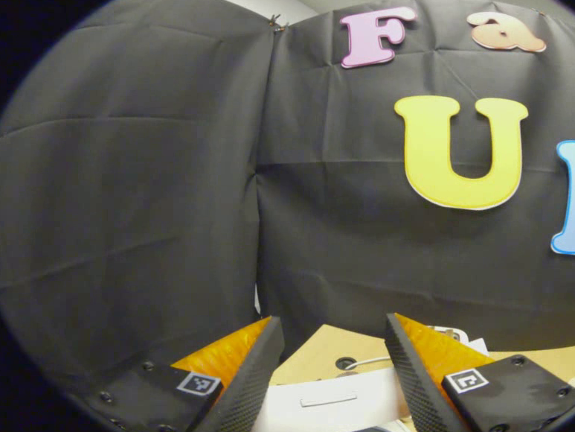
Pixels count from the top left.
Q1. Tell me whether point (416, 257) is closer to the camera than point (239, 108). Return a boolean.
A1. True

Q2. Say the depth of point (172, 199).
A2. I'd estimate 650 mm.

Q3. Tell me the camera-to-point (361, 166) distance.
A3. 596 mm or so.

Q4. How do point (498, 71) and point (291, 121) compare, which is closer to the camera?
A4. Looks like point (498, 71).

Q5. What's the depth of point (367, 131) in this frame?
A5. 601 mm.

